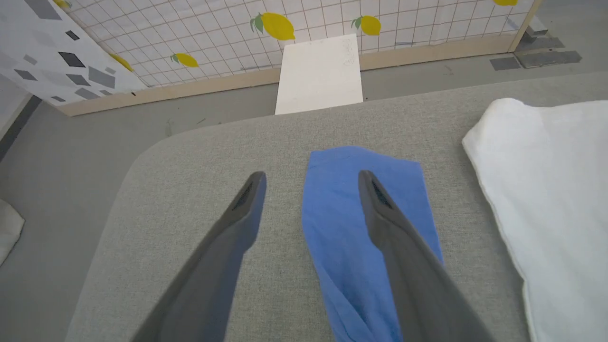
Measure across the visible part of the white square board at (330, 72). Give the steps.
Physical size ≈ 22.0 cm
Opposite edges: (279, 80), (359, 68)
Size in pixels = √((359 − 279)² + (80 − 68)²) = 81 px
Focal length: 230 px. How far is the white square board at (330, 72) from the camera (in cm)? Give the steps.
Distance from the camera = focal length × physical size / size in pixels = 230 × 22.0 / 81 = 62.5 cm
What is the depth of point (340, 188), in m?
0.22
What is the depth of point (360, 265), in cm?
18.3
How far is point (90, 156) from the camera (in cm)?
94.0
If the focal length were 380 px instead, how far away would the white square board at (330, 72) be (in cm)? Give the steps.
Distance from the camera = focal length × physical size / size in pixels = 380 × 22.0 / 81 = 103.2 cm
